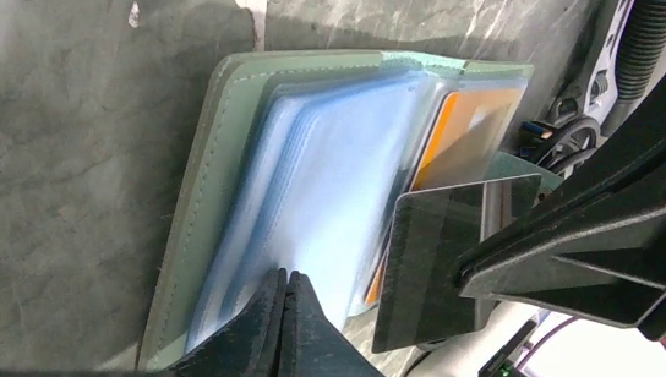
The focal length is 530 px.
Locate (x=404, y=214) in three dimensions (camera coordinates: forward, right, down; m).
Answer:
(0.180, 0.024, 0.009)

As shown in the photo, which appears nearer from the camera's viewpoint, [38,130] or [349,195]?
[38,130]

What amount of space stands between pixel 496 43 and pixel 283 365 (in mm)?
158

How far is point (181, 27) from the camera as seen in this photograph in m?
0.097

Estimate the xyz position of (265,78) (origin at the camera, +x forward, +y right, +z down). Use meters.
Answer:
(0.109, -0.014, -0.022)

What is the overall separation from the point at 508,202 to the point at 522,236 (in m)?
0.017

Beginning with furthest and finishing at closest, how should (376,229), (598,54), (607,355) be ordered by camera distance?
1. (607,355)
2. (598,54)
3. (376,229)

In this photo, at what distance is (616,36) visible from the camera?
280 millimetres

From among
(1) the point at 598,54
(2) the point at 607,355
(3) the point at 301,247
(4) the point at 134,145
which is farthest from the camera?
(2) the point at 607,355

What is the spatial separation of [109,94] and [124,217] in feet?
0.088

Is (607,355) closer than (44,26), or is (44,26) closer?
(44,26)

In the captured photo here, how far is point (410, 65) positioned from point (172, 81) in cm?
7.5

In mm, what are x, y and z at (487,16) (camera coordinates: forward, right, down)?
(185, 52, -58)

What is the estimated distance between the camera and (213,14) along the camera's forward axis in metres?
0.101

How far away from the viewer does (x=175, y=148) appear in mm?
109

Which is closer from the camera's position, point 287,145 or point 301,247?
point 287,145

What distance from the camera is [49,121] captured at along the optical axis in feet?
0.281

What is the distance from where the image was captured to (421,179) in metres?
0.180

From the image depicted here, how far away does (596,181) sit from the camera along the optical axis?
20.0 cm

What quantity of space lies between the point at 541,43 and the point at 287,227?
0.159 meters

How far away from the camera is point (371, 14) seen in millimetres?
137

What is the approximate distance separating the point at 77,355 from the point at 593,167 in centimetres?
18.6

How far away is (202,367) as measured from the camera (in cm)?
7.9
